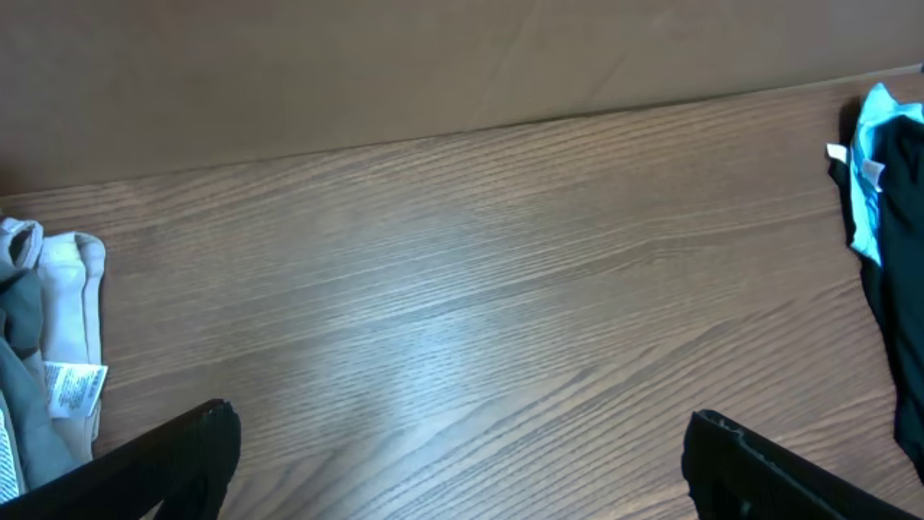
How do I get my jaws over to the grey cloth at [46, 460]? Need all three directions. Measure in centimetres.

23.0 cm left, 14.0 cm down and 11.1 cm forward from the fingertips.

